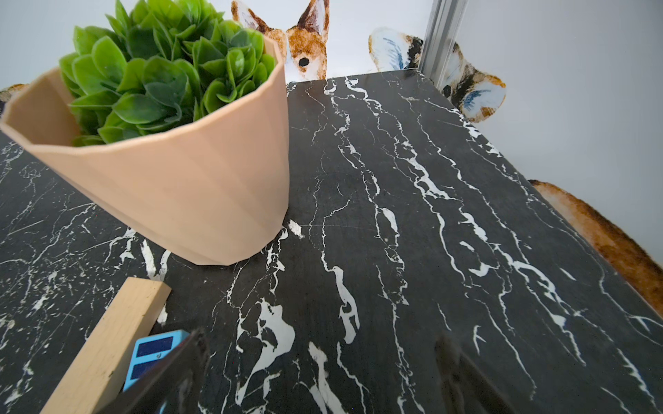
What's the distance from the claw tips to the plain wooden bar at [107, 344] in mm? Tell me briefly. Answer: Roughly 147 millimeters.
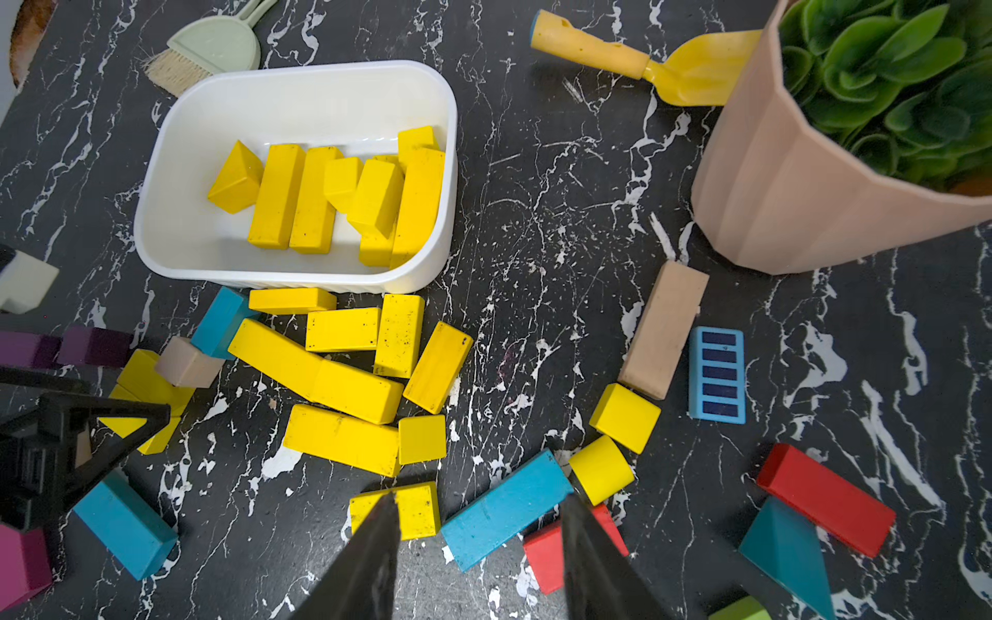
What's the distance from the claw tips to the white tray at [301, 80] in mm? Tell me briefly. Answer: Roughly 323 millimeters.
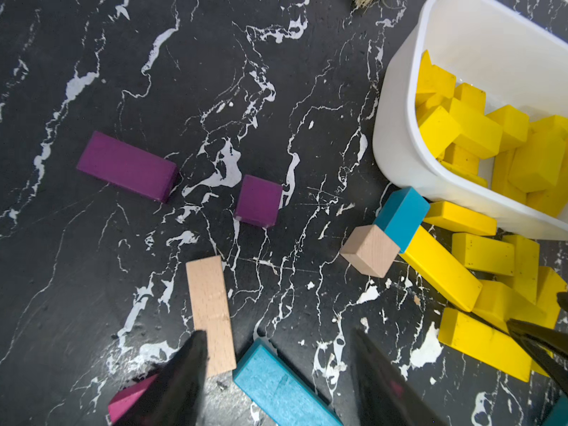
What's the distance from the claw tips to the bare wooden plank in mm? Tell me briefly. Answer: Roughly 90 millimeters.
